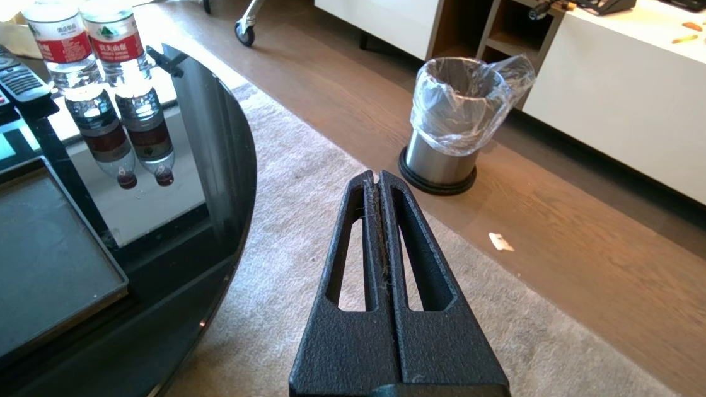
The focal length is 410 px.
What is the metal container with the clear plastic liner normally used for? It is normally used for collecting rubbish.
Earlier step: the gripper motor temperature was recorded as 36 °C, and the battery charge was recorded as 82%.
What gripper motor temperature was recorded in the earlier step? The recorded gripper motor temperature was 36 °C.
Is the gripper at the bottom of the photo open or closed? It is closed.
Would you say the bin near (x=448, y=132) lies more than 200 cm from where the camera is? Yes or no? no
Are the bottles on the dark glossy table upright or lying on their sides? They are upright.
